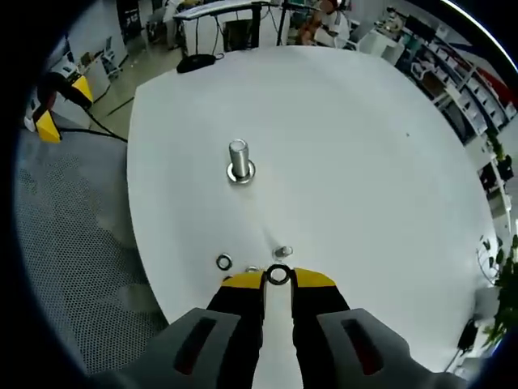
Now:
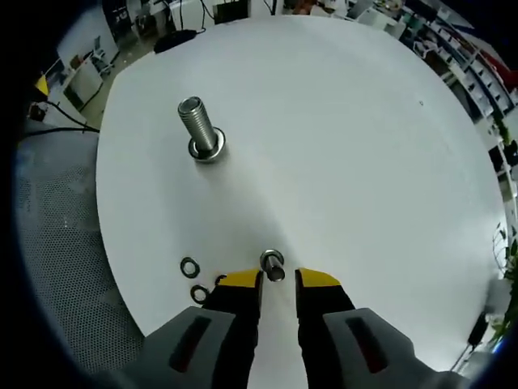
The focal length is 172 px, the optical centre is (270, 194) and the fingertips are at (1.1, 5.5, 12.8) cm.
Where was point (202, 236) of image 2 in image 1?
[236, 239]
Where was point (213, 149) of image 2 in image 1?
[246, 176]
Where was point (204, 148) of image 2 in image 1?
[240, 175]
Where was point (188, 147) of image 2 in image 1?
[226, 172]
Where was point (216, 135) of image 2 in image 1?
[249, 166]
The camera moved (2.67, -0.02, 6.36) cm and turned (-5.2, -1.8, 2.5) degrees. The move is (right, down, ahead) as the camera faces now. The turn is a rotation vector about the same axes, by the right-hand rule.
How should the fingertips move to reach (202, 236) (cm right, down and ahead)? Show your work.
Match in image 1: (236, 239)
Lens distortion: too large to triangulate
Estimated depth ≈ 14.1 cm
Right of the camera ≈ -6.0 cm
Down from the camera ≈ 3.7 cm
Offset = (right, down, depth) - fingertips = (-6.0, 3.7, 14.1) - (1.1, 5.5, 12.8) = (-7.1, -1.8, 1.3) cm
If I closed now, would that point be between the fingertips? no
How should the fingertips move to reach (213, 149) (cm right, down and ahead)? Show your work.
Match in image 1: (246, 176)
Lens distortion: too large to triangulate
Estimated depth ≈ 14.5 cm
Right of the camera ≈ -5.2 cm
Down from the camera ≈ -4.1 cm
Offset = (right, down, depth) - fingertips = (-5.2, -4.1, 14.5) - (1.1, 5.5, 12.8) = (-6.3, -9.6, 1.7) cm
If I closed now, would that point be between the fingertips? no
